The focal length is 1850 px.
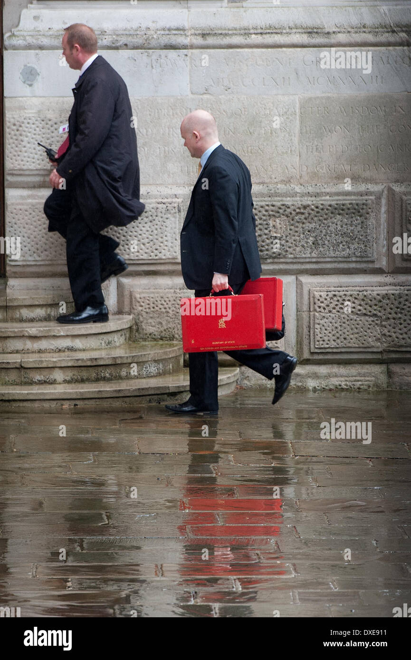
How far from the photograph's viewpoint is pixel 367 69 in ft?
46.9

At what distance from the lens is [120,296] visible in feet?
47.5

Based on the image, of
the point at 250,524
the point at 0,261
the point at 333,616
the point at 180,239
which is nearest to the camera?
the point at 333,616

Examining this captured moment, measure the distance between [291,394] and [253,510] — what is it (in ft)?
19.9

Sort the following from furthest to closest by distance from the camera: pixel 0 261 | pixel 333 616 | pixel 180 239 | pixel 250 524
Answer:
1. pixel 0 261
2. pixel 180 239
3. pixel 250 524
4. pixel 333 616

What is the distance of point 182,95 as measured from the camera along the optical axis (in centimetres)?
1430

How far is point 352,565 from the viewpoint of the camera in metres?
6.76

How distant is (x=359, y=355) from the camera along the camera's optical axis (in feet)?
47.7

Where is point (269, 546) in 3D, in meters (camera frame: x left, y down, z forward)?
(-0.25, 0.84, 7.15)

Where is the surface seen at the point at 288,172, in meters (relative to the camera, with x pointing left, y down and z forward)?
(-0.64, -1.23, 14.45)

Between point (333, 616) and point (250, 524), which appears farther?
point (250, 524)

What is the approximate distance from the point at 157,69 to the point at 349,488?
6187 mm

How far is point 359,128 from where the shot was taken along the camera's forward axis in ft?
47.3

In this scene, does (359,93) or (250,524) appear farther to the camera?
(359,93)

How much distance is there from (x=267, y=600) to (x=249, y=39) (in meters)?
8.73

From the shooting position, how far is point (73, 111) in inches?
512

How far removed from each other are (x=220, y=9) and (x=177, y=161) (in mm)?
1208

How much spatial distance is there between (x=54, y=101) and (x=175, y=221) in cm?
131

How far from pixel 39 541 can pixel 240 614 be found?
1591mm

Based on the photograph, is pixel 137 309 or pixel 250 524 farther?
pixel 137 309

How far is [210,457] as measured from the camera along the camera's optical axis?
987 cm

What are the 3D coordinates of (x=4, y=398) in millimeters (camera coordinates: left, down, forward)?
(1323, 448, 12172)

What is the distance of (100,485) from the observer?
878cm
